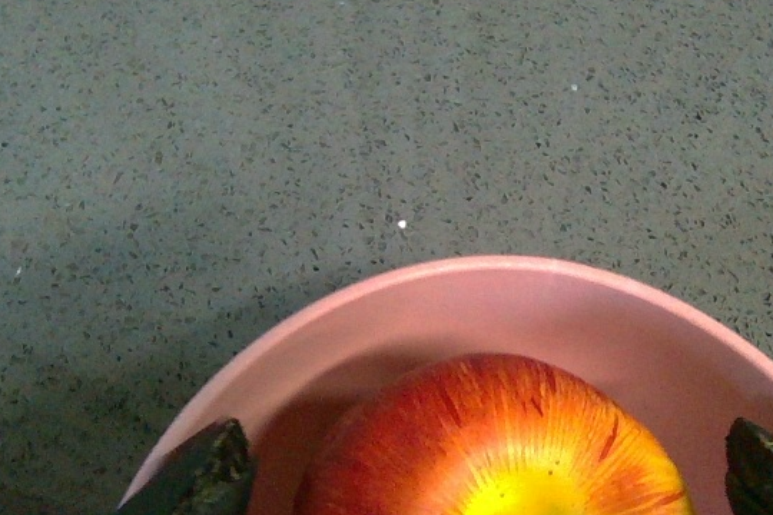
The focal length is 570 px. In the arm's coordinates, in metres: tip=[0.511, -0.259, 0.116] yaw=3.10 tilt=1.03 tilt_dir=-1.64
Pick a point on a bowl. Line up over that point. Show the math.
Bowl: pixel (541, 306)
Going straight down, the gripper lands at: (475, 427)
Error right in the picture ~ 0.014 m
Error up in the picture ~ 0.026 m
Picture right, in the arm's axes = (cos(yaw), sin(yaw)) = (cos(3.10), sin(3.10)) = (-0.999, 0.042)
Picture up, in the arm's axes = (-sin(yaw), cos(yaw)) = (-0.042, -0.999)
Move = error right * picture right + error up * picture up = 0.014 * (-0.999, 0.042) + 0.026 * (-0.042, -0.999) = (-0.015, -0.025) m
New position = tip + move = (0.511, -0.259) + (-0.015, -0.025) = (0.496, -0.284) m
Length of the move = sqrt((-0.015)**2 + (-0.025)**2) = 0.029 m
Lined up before the move (within 0.02 m)? 0.029 >= 0.02, so no
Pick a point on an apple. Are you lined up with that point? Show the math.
Apple: pixel (496, 508)
Going straight down, the gripper lands at: (475, 427)
Error right in the picture ~ 0.001 m
Error up in the picture ~ -0.016 m
Picture right, in the arm's axes = (cos(yaw), sin(yaw)) = (cos(3.10), sin(3.10)) = (-0.999, 0.042)
Picture up, in the arm's axes = (-sin(yaw), cos(yaw)) = (-0.042, -0.999)
Move = error right * picture right + error up * picture up = 0.001 * (-0.999, 0.042) + (-0.016) * (-0.042, -0.999) = (0.000, 0.016) m
New position = tip + move = (0.511, -0.259) + (0.000, 0.016) = (0.511, -0.243) m
Length of the move = sqrt(0.000**2 + 0.016**2) = 0.016 m
Lined up (within 0.02 m)? 0.016 < 0.02, so yes
